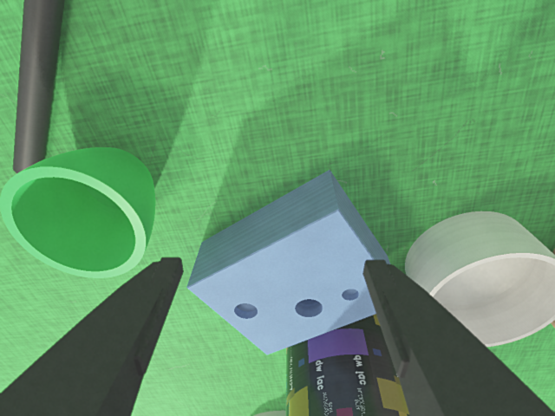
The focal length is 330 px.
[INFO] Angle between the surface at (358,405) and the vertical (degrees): 0 deg
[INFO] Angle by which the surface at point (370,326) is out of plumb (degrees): 0 deg
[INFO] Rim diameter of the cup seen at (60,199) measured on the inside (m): 0.05 m
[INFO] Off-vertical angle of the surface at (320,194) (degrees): 0 deg
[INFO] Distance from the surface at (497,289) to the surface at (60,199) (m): 0.25 m
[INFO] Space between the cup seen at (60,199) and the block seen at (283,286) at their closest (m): 0.03 m
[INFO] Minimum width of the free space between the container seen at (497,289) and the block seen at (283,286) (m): 0.01 m
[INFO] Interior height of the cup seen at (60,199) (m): 0.04 m
